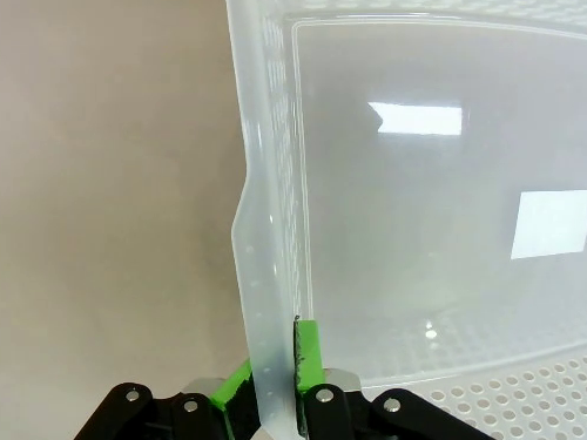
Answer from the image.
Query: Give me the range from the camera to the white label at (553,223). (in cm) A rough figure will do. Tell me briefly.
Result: Close to 19 cm.
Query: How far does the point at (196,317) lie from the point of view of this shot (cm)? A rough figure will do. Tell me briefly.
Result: 22 cm.
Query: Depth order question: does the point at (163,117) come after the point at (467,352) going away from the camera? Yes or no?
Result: No
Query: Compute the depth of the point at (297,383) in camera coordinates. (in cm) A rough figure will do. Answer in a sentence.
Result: The depth is 11 cm.
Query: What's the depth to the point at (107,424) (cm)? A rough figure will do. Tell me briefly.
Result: Somewhere near 9 cm.
